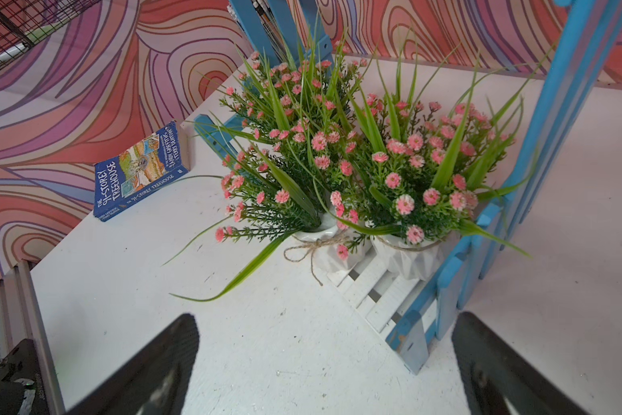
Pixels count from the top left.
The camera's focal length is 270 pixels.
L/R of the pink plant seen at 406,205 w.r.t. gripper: right
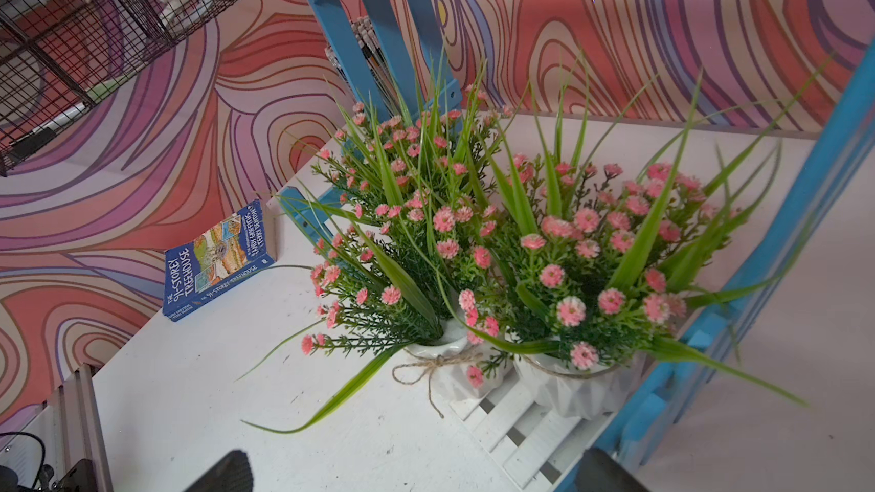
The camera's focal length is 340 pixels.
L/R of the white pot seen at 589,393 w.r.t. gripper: right
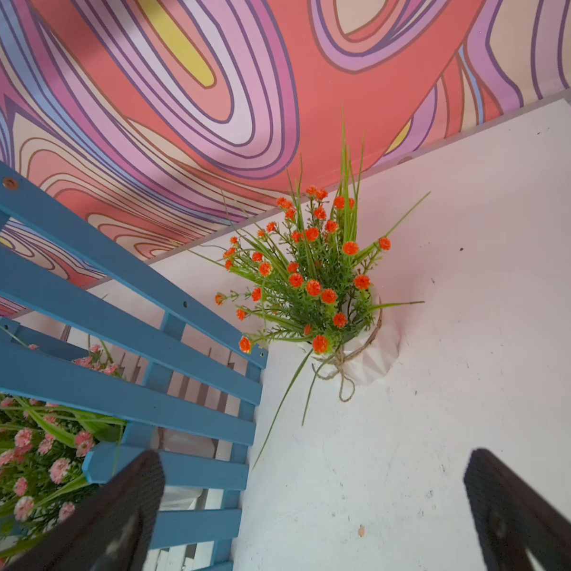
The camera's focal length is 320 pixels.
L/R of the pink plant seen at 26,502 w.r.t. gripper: left
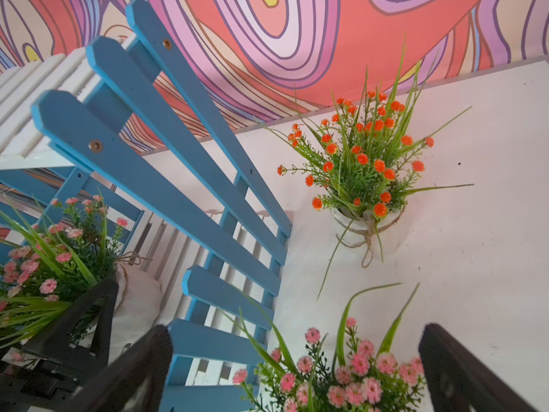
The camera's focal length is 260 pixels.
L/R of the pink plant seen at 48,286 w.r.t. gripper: left
